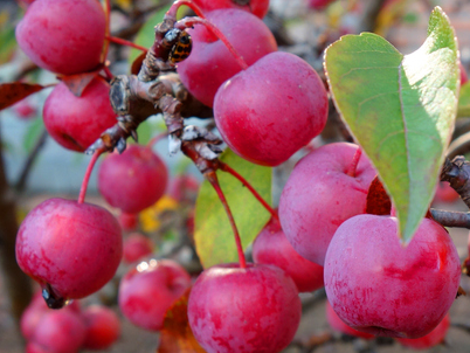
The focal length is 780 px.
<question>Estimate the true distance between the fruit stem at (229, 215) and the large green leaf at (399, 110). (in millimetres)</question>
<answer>64mm</answer>
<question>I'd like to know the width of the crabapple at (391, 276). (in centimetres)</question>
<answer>2.8cm</answer>
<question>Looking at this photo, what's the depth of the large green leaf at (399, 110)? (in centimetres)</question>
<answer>14.8cm</answer>
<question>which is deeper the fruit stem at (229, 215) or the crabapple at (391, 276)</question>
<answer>The fruit stem</answer>
